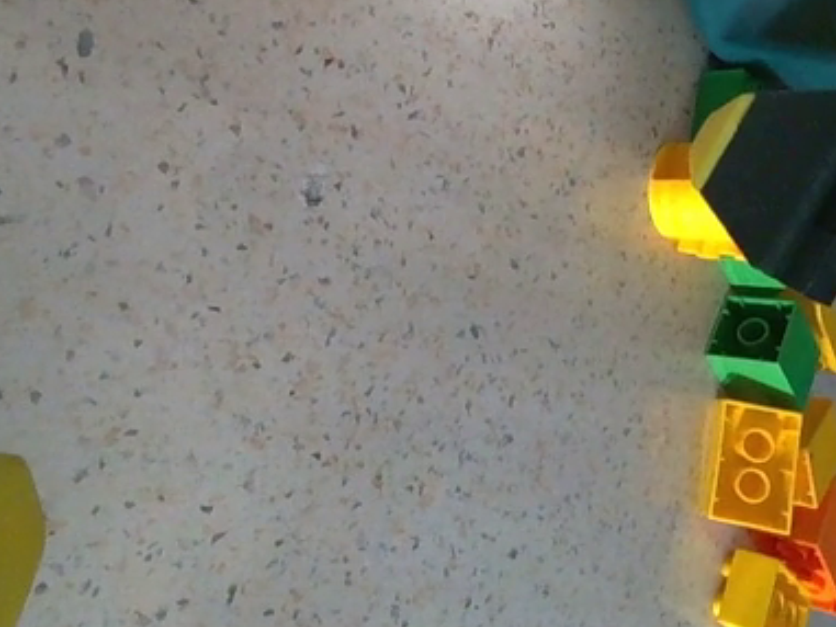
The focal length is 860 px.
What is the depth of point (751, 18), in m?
0.321
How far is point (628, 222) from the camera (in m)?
0.316
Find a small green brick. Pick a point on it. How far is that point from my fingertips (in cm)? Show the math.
Where the fingertips would meet: pixel (456, 503), depth ≈ 9.3 cm
Small green brick: pixel (760, 354), depth ≈ 35.4 cm
Forward = object depth − fingertip depth = 35.4 − 9.3 = 26.1 cm
Right of the fingertips ≈ 13.0 cm
Down from the fingertips ≈ 3.4 cm
Total distance = √(forward² + right² + down²) = √(26.1² + 13.0² + 3.4²) = 29.4 cm
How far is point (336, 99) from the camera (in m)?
0.215
